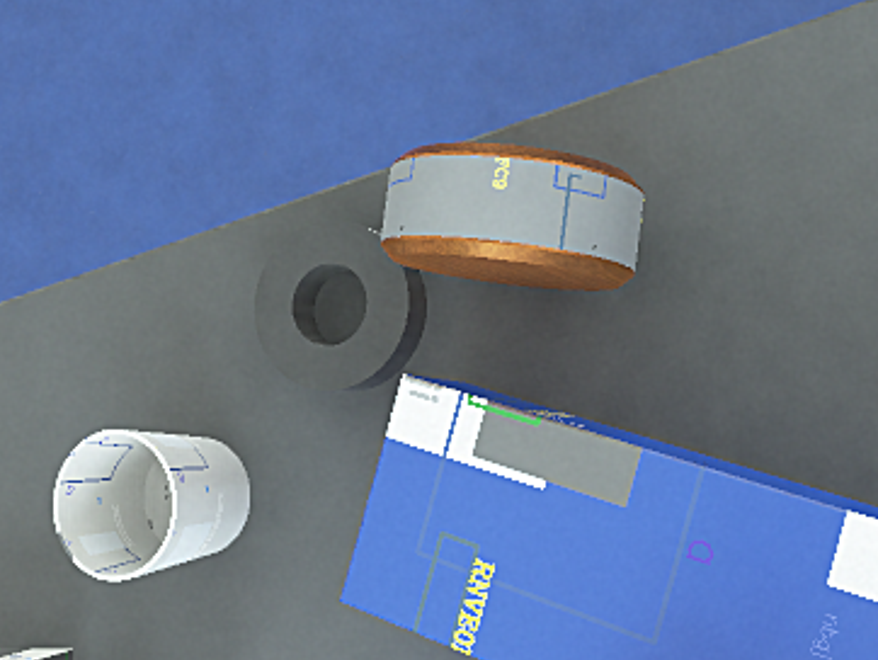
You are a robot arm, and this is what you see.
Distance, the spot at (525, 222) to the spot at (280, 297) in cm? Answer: 13.3 centimeters
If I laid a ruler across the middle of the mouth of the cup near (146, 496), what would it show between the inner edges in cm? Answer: 5.2 centimeters
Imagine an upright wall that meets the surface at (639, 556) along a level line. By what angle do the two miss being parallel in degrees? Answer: 90°
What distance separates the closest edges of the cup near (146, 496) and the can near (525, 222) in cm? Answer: 11.0 centimeters
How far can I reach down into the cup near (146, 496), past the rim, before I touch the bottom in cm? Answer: 5.0 centimeters
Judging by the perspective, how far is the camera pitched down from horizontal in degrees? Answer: 69°
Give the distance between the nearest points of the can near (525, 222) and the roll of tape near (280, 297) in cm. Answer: 1.0 centimeters
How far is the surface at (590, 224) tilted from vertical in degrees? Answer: 38°
